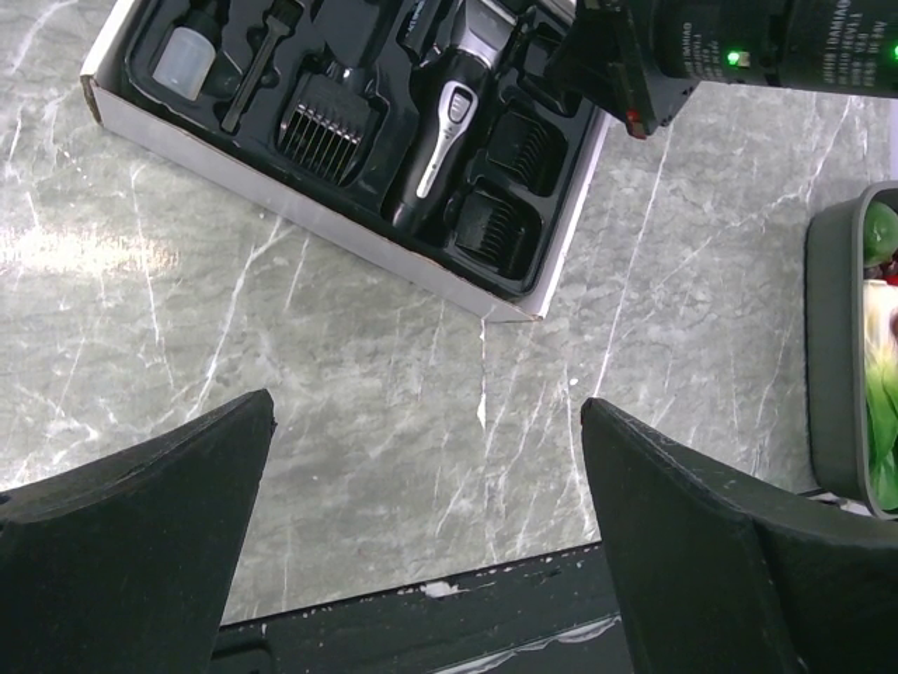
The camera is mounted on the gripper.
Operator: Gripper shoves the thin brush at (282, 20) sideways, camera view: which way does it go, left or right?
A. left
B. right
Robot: A
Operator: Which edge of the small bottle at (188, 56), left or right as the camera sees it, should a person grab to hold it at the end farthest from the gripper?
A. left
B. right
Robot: A
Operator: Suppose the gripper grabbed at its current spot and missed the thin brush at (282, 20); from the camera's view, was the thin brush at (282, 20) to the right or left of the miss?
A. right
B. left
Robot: B
